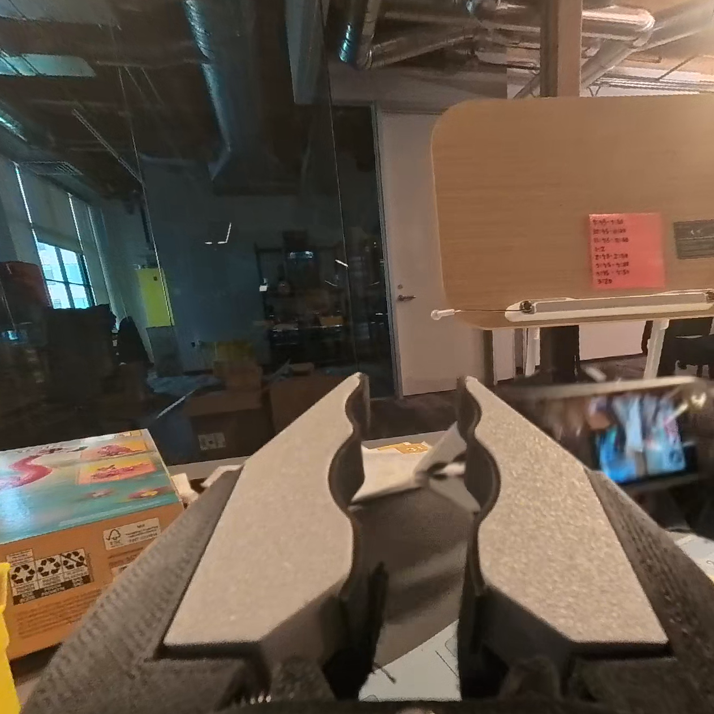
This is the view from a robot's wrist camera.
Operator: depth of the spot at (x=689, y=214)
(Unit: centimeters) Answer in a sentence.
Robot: In this image, the depth of the spot at (x=689, y=214) is roughly 46.2 centimeters.
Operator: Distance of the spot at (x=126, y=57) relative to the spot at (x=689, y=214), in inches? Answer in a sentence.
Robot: A straight line from the spot at (x=689, y=214) to the spot at (x=126, y=57) would be 179.5 inches long.
